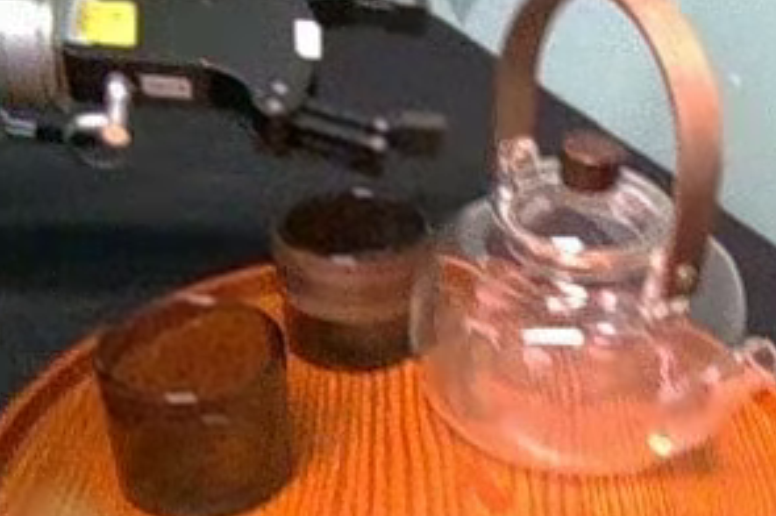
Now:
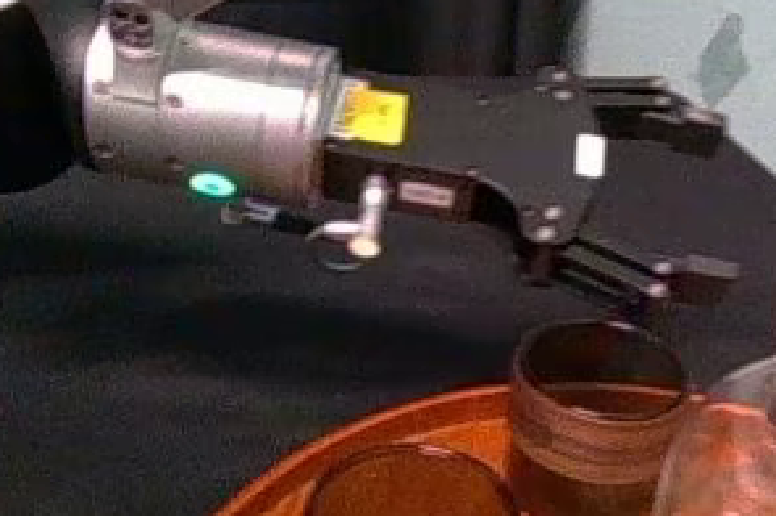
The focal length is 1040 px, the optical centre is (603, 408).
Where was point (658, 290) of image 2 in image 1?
[380, 144]
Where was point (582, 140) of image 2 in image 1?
[299, 26]
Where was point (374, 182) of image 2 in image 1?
[115, 78]
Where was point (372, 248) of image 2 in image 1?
[121, 136]
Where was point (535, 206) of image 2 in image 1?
[263, 84]
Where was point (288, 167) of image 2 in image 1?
[34, 74]
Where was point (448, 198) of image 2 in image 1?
[187, 89]
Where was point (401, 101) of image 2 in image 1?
[131, 7]
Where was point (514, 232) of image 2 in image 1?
[250, 110]
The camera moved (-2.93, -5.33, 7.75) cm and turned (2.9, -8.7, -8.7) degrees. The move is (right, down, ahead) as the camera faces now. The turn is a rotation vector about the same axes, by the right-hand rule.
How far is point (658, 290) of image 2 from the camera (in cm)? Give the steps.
Match in image 1: (380, 144)
Lens distortion: small
Corrected for the turn = (380, 144) rotated by (-2.9, 8.7, 8.7) degrees = (579, 186)
Shift in y = 186 − 290 = -104 px
Pixels from centre = 186 − 408 = -222 px
Depth = (focal length × move down − pixels from centre × move ahead) ÷ shift = (1040 × (-5.33) − (-222) × 7.75) ÷ (-104) = (-5543.2 − (-1720.5)) ÷ (-104) = -3822.7 ÷ (-104) = 36.8 cm
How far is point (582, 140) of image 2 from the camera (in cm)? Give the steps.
Match in image 1: (299, 26)
Lens distortion: small
Corrected for the turn = (299, 26) rotated by (-2.9, 8.7, 8.7) degrees = (521, 66)
Shift in y = 66 − 140 = -74 px
Pixels from centre = 66 − 408 = -342 px
Depth = (focal length × move down − pixels from centre × move ahead) ÷ shift = (1040 × (-5.33) − (-342) × 7.75) ÷ (-74) = (-5543.2 − (-2650.5)) ÷ (-74) = -2892.7 ÷ (-74) = 39.1 cm
